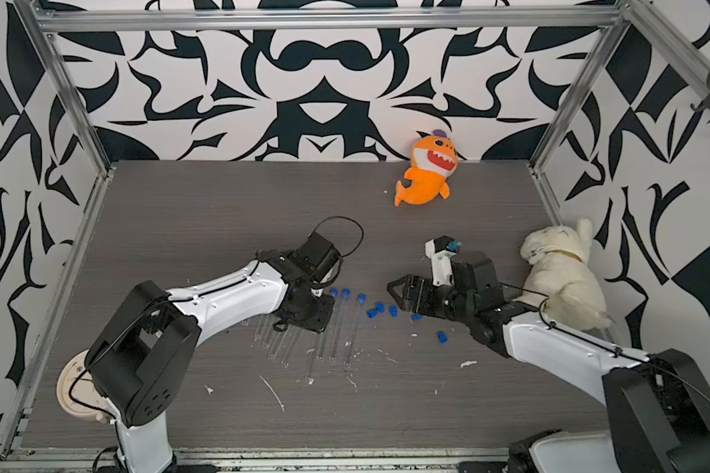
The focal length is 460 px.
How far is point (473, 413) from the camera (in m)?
0.829
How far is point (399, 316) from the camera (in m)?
0.958
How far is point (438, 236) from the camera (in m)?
0.844
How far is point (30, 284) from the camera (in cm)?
96.5
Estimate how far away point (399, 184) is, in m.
1.138
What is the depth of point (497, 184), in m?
1.236
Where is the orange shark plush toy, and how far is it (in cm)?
(434, 157), 114.2 cm
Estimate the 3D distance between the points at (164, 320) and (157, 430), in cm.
16.6
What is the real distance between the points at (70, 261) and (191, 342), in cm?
76.9
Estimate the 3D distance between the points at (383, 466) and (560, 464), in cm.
28.8
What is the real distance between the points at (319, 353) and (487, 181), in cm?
68.5
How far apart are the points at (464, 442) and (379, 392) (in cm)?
16.5
